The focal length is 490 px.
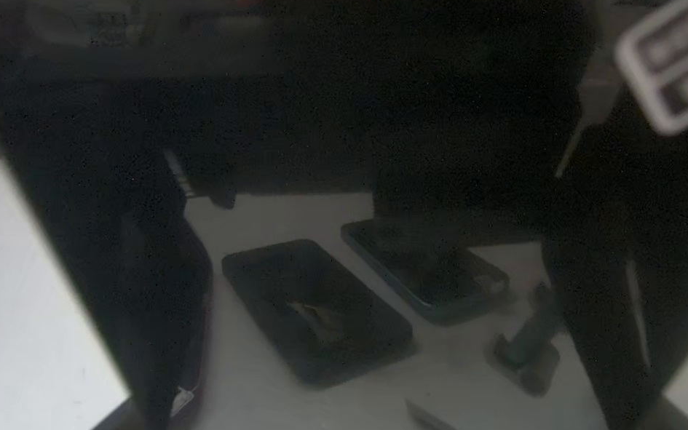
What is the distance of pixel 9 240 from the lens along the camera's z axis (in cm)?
20.4

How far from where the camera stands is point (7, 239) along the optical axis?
0.668ft

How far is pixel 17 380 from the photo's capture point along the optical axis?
0.618ft

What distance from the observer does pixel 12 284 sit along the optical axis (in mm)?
198
